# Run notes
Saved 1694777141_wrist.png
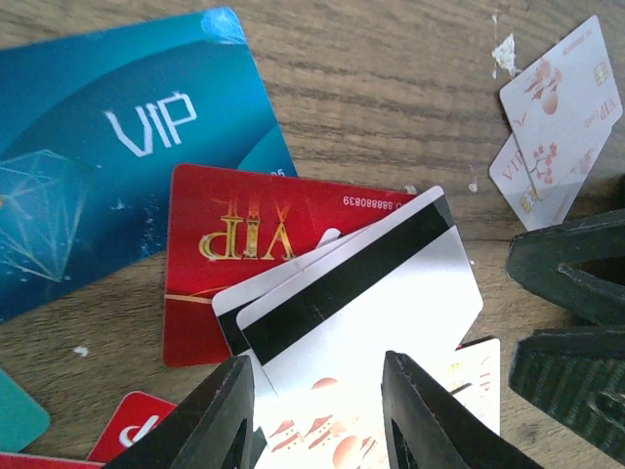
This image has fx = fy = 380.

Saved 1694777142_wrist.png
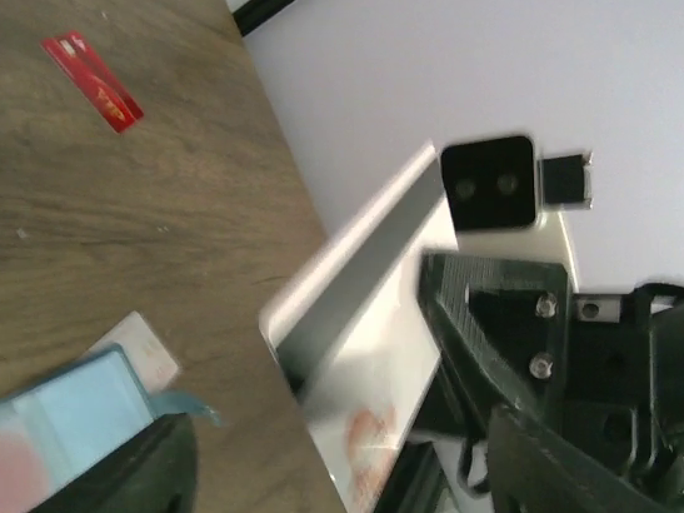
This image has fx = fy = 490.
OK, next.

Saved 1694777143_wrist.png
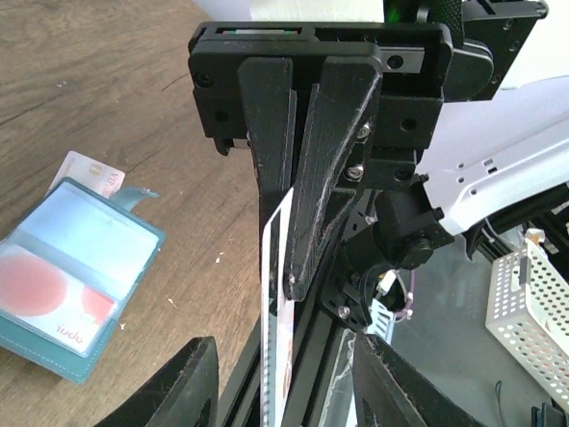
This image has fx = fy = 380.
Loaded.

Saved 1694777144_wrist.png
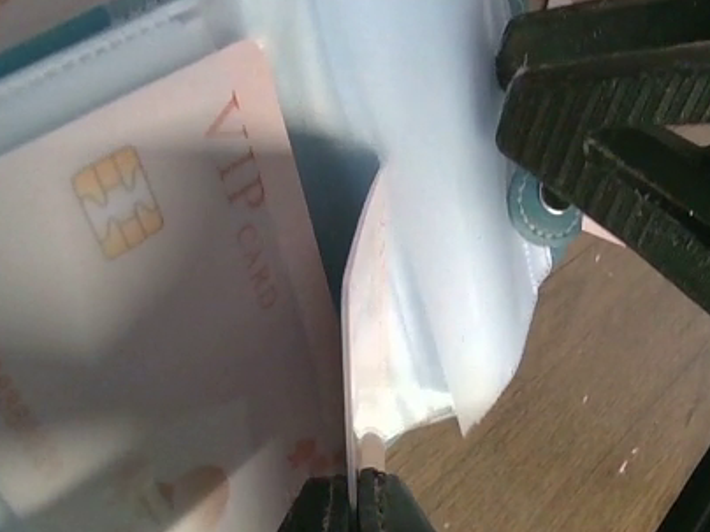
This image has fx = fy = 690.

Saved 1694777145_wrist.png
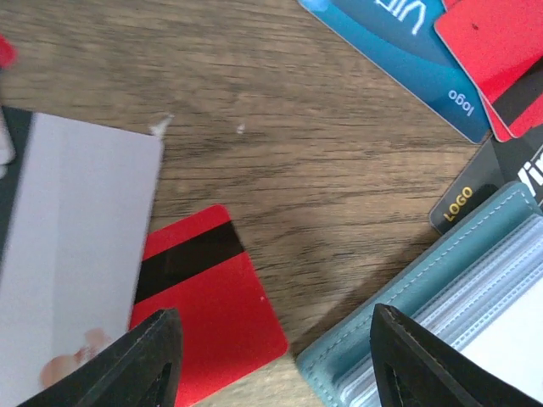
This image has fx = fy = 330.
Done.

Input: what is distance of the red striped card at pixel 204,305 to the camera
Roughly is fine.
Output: 104 mm
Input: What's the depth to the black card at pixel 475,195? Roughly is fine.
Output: 124 mm
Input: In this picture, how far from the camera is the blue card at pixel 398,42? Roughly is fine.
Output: 118 mm
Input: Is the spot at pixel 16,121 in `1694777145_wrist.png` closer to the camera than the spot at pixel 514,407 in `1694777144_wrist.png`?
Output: yes
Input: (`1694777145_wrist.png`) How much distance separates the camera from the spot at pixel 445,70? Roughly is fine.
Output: 121 mm
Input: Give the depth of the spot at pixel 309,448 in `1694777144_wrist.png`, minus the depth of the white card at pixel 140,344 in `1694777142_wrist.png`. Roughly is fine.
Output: -220 mm
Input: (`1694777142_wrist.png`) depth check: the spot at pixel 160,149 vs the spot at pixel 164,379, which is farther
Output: the spot at pixel 160,149
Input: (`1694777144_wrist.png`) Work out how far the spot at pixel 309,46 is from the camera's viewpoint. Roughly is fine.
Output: 103 mm
